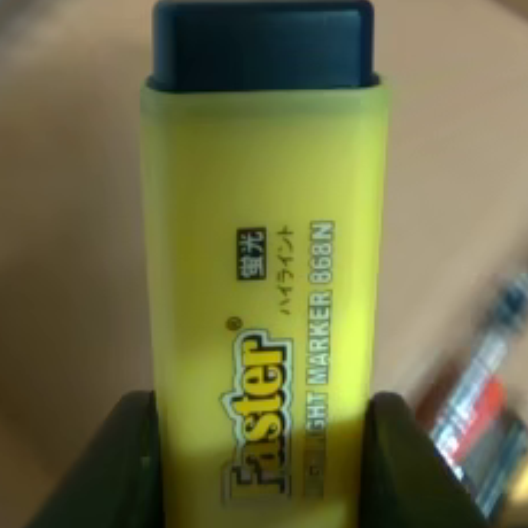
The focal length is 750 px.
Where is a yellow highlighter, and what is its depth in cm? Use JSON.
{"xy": [262, 92], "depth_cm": 7.1}
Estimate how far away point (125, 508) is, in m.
0.068
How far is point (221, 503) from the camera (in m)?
0.083
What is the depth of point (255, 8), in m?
0.070
